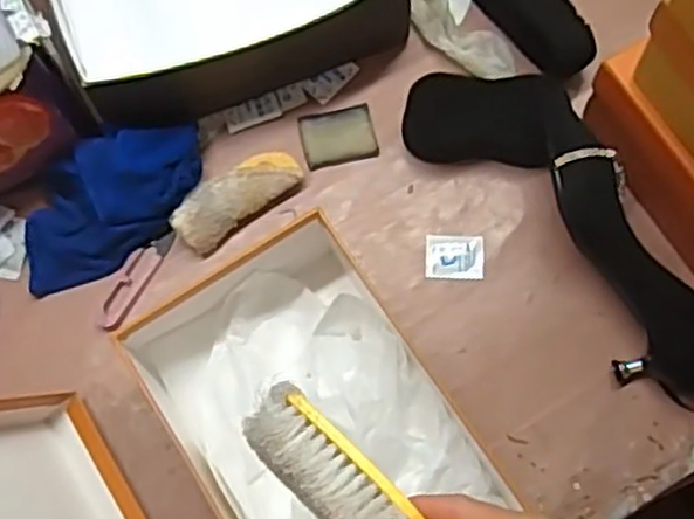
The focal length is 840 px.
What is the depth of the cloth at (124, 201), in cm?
64.3
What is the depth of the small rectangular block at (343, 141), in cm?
68.3
